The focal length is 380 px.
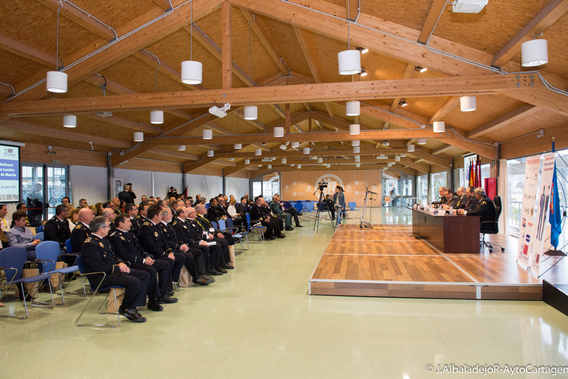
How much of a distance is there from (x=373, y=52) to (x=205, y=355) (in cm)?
625

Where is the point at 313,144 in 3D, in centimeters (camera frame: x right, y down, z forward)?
(171, -261, 2203)

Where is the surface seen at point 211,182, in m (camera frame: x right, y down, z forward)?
(-4.00, -0.38, 20.86)

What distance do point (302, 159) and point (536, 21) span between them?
18.8 metres

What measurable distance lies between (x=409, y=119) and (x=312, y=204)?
24.0 feet

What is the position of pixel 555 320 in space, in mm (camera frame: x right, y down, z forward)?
(2791, 1346, 3905)

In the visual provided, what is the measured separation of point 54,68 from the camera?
22.9 feet

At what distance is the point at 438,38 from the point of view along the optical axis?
5.93m

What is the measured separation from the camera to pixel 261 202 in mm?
10698

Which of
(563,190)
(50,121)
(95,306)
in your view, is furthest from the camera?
(50,121)

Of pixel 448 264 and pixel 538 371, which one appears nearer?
pixel 538 371

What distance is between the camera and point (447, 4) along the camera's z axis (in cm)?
504

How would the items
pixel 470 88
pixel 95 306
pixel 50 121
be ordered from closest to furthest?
1. pixel 95 306
2. pixel 470 88
3. pixel 50 121

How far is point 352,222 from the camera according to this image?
46.1ft

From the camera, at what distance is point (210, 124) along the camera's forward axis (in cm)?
1310

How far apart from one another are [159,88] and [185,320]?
7274mm

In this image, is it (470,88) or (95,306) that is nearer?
(95,306)

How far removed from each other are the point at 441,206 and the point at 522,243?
2621 mm

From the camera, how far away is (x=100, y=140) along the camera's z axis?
11507 millimetres

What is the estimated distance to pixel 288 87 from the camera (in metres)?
6.51

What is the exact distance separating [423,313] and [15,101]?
7.71m

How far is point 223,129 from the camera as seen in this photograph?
14.5 m

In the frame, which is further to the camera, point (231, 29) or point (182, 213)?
point (231, 29)
